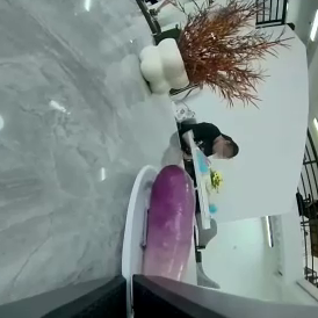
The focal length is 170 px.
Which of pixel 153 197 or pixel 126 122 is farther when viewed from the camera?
pixel 126 122

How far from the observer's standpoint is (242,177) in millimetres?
2952

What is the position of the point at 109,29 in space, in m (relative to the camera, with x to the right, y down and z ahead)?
(-0.066, -0.199, 0.237)

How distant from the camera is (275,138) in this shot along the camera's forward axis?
2935 millimetres

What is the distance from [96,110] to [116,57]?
0.426 feet

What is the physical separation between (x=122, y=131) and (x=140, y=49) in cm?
32.3

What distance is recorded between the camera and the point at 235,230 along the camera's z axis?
463.4 cm

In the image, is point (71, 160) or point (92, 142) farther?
point (92, 142)

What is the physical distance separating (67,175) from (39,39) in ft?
0.322

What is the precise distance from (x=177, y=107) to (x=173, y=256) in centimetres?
349.3

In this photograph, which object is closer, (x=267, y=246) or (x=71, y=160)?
(x=71, y=160)

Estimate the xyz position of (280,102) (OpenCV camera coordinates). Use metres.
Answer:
(2.250, -1.091, 3.043)

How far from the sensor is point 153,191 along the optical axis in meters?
0.172

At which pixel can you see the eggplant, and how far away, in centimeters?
(169, 226), 14.7 centimeters

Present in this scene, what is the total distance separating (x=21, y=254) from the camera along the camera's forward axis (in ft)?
0.171

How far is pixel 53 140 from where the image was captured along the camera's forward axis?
0.091 m

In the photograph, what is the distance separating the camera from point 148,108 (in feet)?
1.033

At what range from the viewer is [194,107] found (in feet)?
11.370
